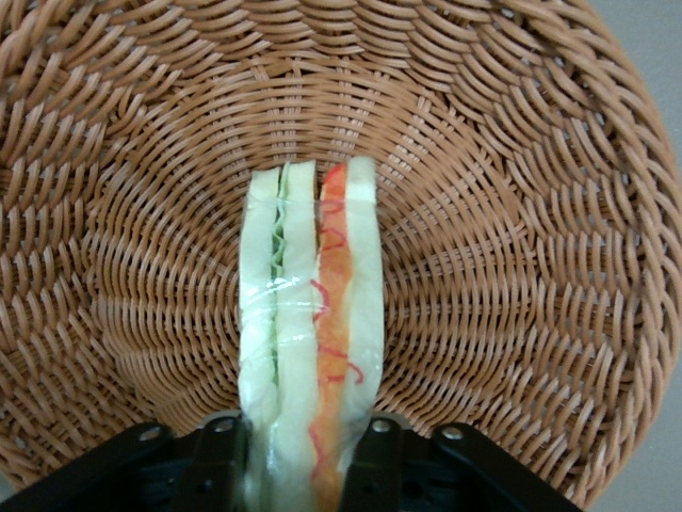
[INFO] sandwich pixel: (311, 341)
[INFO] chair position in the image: Not visible.
